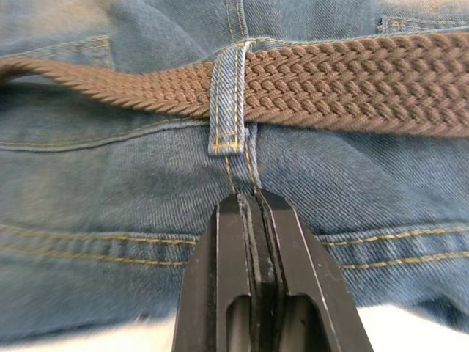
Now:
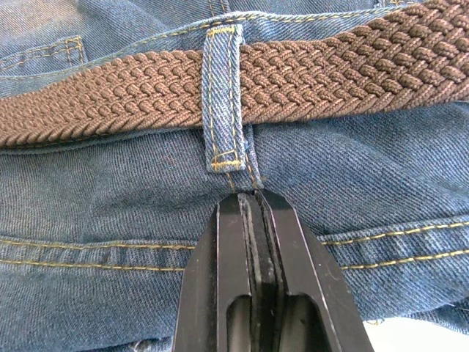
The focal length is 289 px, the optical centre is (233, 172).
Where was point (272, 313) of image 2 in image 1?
on the gripper
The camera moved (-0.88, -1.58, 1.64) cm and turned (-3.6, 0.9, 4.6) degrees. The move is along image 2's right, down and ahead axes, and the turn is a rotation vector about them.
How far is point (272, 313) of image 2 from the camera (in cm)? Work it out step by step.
Same point in image 1: it moves with the camera, so can't triangulate
Depth ≈ 6.2 cm
